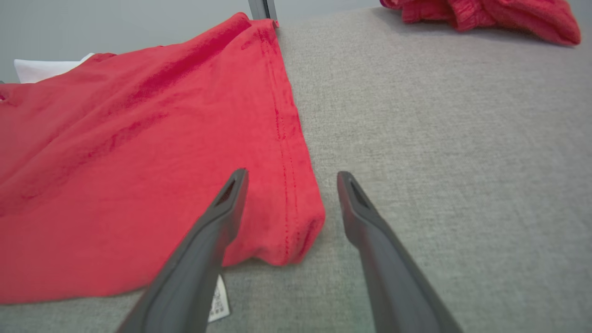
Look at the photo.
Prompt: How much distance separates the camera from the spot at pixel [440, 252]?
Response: 10.0 cm

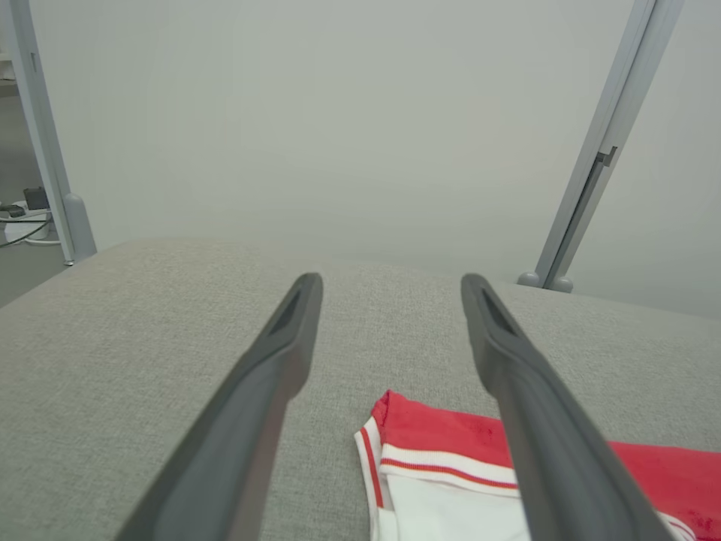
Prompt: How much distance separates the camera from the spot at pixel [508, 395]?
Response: 7.2 cm

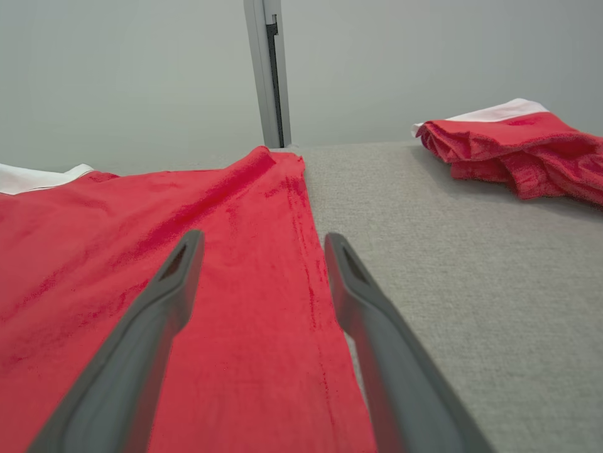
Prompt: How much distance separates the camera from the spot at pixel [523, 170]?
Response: 26.0 cm

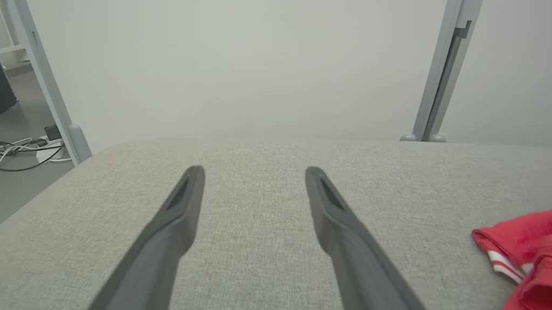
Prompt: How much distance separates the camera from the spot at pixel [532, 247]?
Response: 19.6 cm

